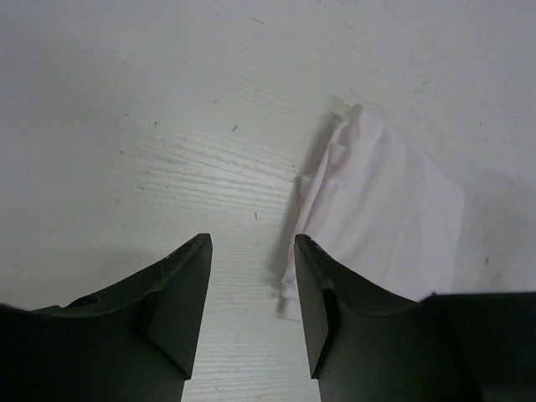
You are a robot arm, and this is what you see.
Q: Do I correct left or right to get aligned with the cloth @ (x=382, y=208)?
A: Right, no doubt.
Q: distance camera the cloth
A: About 296 mm.
